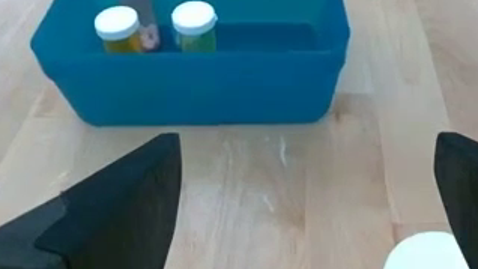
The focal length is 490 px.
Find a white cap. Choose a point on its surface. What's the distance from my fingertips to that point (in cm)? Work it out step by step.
Where the fingertips would meet: pixel (312, 157), depth ≈ 11.0 cm
White cap: pixel (117, 20), depth ≈ 29.7 cm
Ahead = object depth - fingertip depth = 29.7 - 11.0 = 18.7 cm
Right of the fingertips ≈ -10.1 cm
Down from the fingertips ≈ -5.1 cm
Total distance = √(ahead² + right² + down²) = √(18.7² + (-10.1)² + (-5.1)²) = 21.9 cm
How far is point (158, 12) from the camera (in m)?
0.365
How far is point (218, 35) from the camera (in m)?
0.381
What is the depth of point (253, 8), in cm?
38.2
